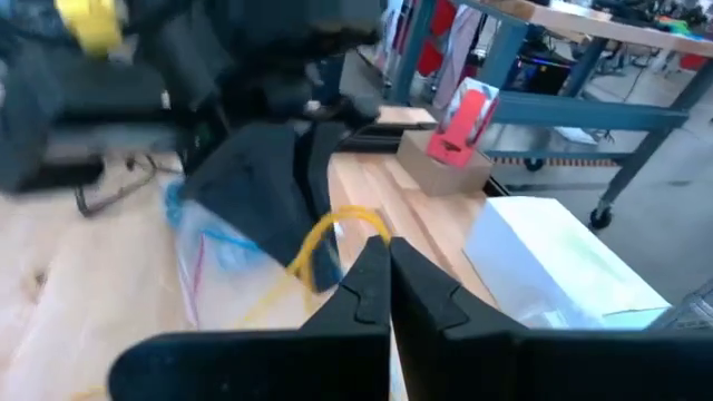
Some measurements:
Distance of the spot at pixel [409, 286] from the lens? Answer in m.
0.077 m
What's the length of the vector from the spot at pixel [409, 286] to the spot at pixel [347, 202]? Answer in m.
0.401 m
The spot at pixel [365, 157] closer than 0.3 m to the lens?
No
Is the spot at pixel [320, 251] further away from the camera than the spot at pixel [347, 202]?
No
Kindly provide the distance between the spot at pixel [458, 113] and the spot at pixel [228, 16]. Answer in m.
0.399 m
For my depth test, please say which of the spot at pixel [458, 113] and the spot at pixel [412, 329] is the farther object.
The spot at pixel [458, 113]
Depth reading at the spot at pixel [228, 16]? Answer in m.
0.145 m
